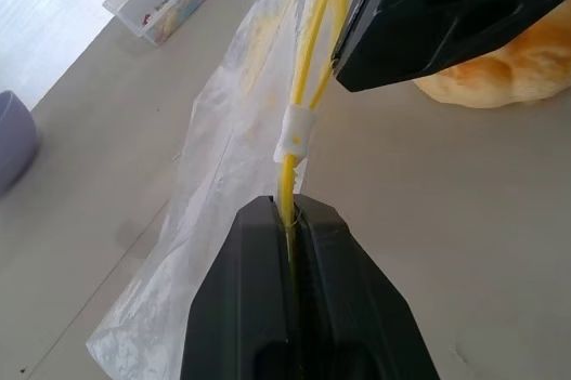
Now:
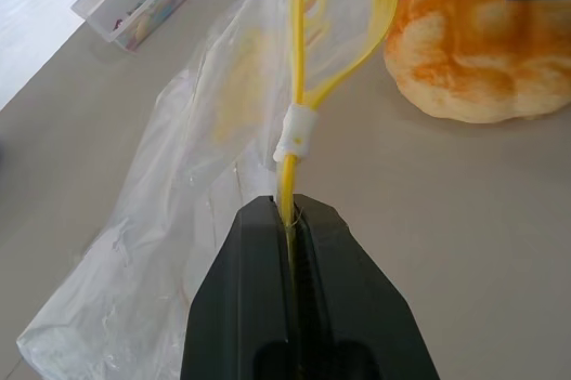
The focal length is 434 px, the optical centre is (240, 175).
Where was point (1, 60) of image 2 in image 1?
[33, 54]
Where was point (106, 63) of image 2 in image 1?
[136, 57]
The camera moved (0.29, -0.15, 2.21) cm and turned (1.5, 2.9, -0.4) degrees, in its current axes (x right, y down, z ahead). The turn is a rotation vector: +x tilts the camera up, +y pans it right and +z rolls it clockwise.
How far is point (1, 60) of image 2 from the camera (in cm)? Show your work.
Same point in image 1: (33, 54)
Lens distortion: small
Without the rotation = (33, 54) rotated by (-1.5, -2.9, 0.4) degrees = (8, 62)
Disparity in x = 8 - 1 = 7 px, too small to triangulate
Depth ≈ 78.8 cm
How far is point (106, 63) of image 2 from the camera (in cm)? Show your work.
Same point in image 1: (136, 57)
Lens distortion: small
Without the rotation = (136, 57) rotated by (-1.5, -2.9, 0.4) degrees = (114, 67)
Disparity in x = 114 - 106 = 8 px, too small to triangulate
Depth ≈ 46.6 cm
